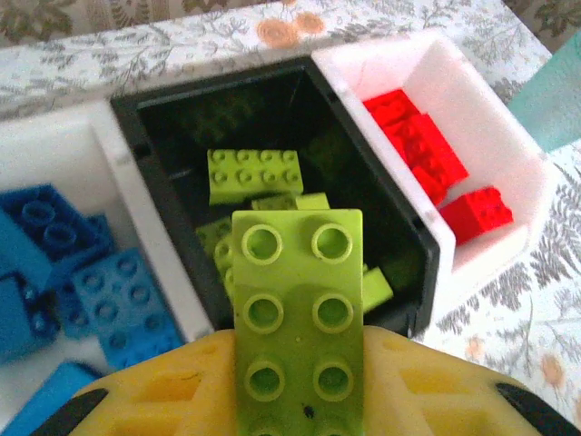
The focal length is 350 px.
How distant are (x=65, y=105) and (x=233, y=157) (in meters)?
0.128

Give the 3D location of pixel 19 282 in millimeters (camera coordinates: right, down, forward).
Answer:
(-134, 31, 170)

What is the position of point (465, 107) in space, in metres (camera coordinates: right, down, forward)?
(0.129, -0.083, 0.264)

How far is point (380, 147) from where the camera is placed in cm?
20.3

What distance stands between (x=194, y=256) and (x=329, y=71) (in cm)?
14.1

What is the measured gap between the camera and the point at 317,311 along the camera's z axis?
81mm

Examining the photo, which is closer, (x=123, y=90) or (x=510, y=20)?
(x=123, y=90)

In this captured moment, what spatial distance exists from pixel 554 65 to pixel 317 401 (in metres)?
0.332

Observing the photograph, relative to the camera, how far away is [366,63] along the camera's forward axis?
243 millimetres

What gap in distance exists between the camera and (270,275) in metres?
0.084

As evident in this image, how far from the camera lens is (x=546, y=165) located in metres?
0.234

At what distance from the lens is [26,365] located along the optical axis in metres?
0.183

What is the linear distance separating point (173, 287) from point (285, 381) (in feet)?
0.257

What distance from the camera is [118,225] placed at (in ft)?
0.714

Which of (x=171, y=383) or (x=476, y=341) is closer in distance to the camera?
(x=171, y=383)

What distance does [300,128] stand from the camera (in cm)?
24.1
